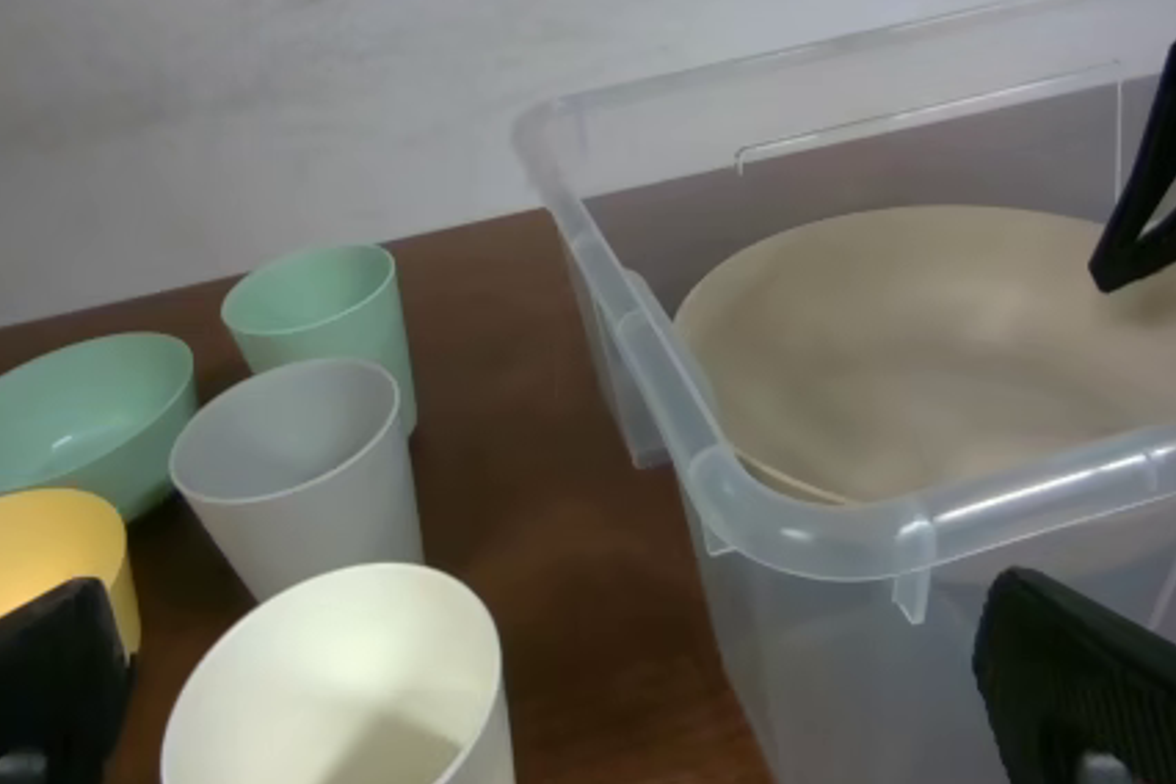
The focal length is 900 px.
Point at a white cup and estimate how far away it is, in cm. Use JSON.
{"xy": [291, 456], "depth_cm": 33.2}
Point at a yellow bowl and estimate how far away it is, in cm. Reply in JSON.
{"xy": [1, 550], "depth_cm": 34.0}
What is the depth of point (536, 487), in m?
0.382
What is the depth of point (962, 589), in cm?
17.3
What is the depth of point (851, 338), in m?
0.391
